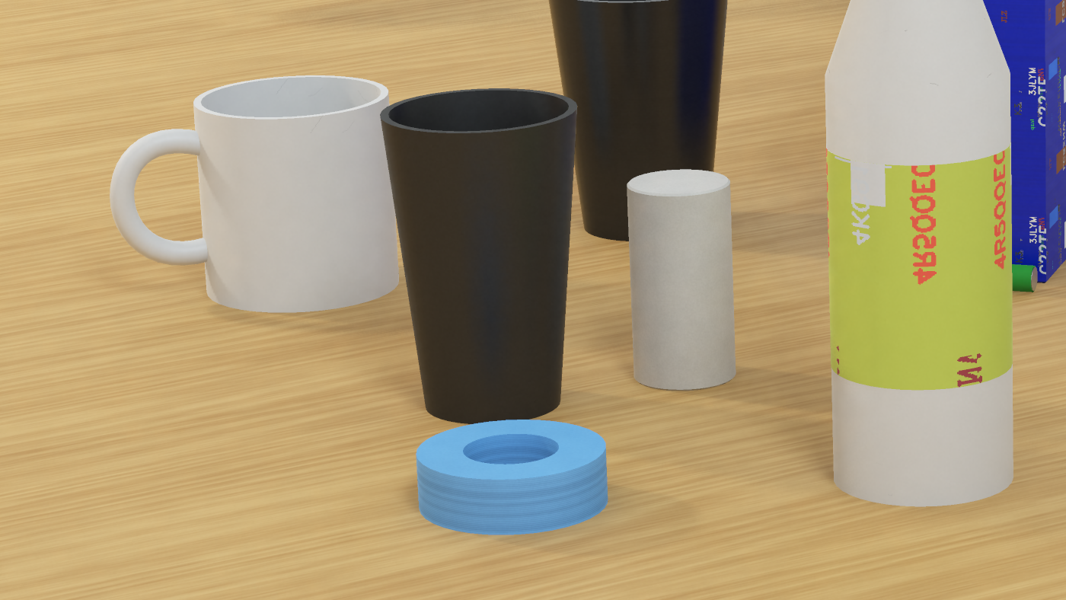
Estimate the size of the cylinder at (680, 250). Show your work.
Real size ~ 8.1 cm
Opposite edges: (677, 169), (686, 390)
Apparent size = sqrt((686 - 677)**2 + (390 - 169)**2) = 221 px
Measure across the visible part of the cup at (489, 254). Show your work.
Real size ~ 5.9 cm
Opposite edges: (402, 262), (569, 248)
Apparent size = sqrt((569 - 402)**2 + (262 - 248)**2) = 168 px
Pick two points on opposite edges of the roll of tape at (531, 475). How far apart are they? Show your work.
Real size ~ 6.2 cm
Opposite edges: (417, 482), (606, 472)
Apparent size = sqrt((606 - 417)**2 + (482 - 472)**2) = 189 px
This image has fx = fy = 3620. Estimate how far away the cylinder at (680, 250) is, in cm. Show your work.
Distance from the camera = focal length * real size / apparent size = 3620 * 8.1 / 221 = 132.7 cm
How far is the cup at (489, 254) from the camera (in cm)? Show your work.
Distance from the camera = focal length * real size / apparent size = 3620 * 5.9 / 168 = 127.1 cm
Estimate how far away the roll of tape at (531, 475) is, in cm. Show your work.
Distance from the camera = focal length * real size / apparent size = 3620 * 6.2 / 189 = 118.8 cm
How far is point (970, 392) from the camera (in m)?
1.178
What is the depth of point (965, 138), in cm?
115.4
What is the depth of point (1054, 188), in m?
1.437
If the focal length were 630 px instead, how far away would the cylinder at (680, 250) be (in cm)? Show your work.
Distance from the camera = focal length * real size / apparent size = 630 * 8.1 / 221 = 23.1 cm
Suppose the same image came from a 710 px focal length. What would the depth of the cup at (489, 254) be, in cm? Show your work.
Distance from the camera = focal length * real size / apparent size = 710 * 5.9 / 168 = 24.9 cm
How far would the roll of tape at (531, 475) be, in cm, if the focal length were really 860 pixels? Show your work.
Distance from the camera = focal length * real size / apparent size = 860 * 6.2 / 189 = 28.2 cm
